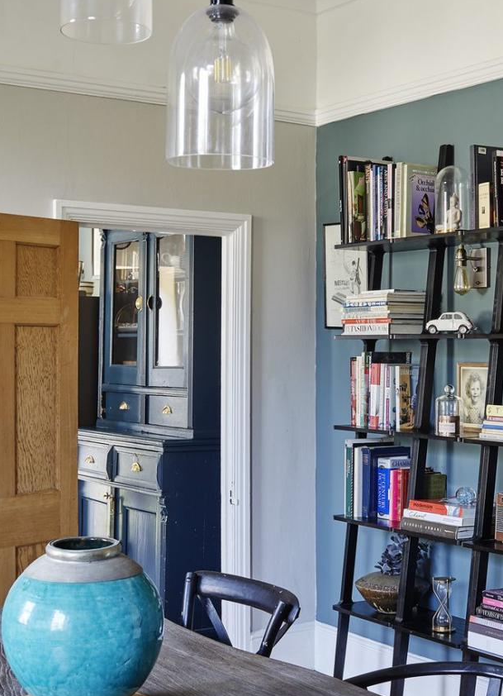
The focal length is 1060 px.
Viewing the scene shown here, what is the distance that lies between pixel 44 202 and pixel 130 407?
73.9 inches

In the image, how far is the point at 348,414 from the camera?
4.95 metres

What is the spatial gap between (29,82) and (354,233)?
4.76 feet

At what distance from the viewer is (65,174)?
14.7 feet

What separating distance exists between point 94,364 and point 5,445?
253 cm

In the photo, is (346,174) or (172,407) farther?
(172,407)

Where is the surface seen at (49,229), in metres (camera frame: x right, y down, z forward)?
(-0.78, -0.46, 4.19)

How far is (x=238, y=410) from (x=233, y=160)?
2.91m

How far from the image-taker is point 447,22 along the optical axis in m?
4.41

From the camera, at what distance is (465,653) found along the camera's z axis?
150 inches

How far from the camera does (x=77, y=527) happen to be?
161 inches

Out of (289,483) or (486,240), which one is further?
(289,483)

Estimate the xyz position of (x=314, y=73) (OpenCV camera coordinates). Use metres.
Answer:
(0.30, -1.30, 5.14)

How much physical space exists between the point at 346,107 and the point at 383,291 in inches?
43.1

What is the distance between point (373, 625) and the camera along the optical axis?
478 cm

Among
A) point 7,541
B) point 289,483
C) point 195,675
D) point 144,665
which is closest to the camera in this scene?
point 144,665

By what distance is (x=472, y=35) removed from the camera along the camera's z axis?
428 cm

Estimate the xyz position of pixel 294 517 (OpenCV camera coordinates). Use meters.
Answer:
(0.21, 0.82, 5.07)

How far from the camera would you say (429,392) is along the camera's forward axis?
13.8 feet

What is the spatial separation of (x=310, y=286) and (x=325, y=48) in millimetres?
1117

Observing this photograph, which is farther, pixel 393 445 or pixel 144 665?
pixel 393 445

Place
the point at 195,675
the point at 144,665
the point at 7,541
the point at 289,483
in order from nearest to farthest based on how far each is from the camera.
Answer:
the point at 144,665, the point at 195,675, the point at 7,541, the point at 289,483

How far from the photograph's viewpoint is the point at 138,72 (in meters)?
4.65
